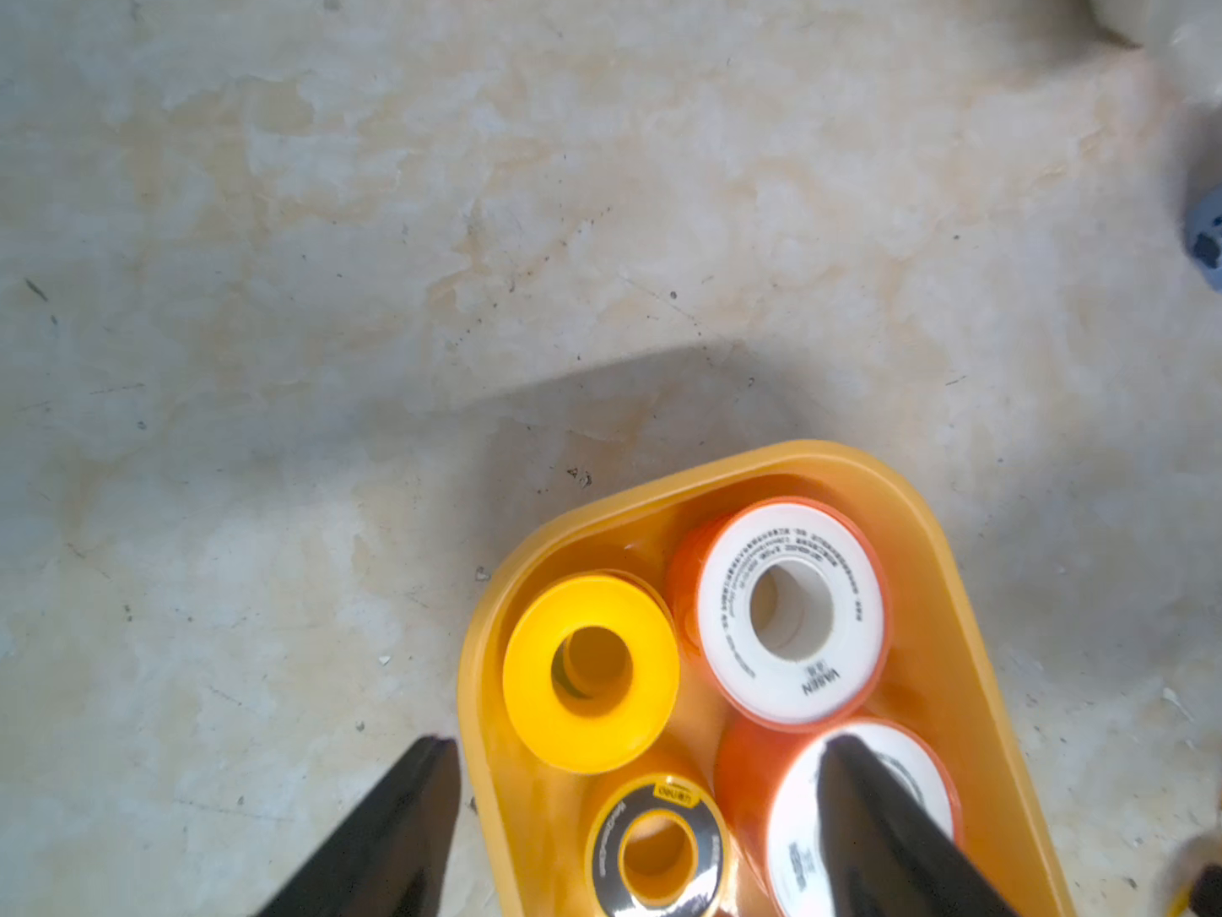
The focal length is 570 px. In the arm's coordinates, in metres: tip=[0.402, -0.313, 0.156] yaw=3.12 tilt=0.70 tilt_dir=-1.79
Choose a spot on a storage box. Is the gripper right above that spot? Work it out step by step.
Storage box: at (748, 459)
Where the gripper would land: (602, 662)
Offset right in the image ≈ 0.043 m
Offset up in the image ≈ 0.063 m
Image right, in the arm's axes = (cos(yaw), sin(yaw)) = (cos(3.12), sin(3.12)) = (-1.000, 0.022)
Image up, in the arm's axes = (-sin(yaw), cos(yaw)) = (-0.022, -1.000)
Move = offset right · image right + offset up · image up = 0.043 · (-1.000, 0.022) + 0.063 · (-0.022, -1.000) = (-0.044, -0.062) m
Goal = tip + move = (0.402, -0.313) + (-0.044, -0.062) = (0.358, -0.375) m
Distance to move = √((-0.044)² + (-0.062)²) = 0.076 m
Lined up (within 0.02 m)? 0.076 ≥ 0.02, so no
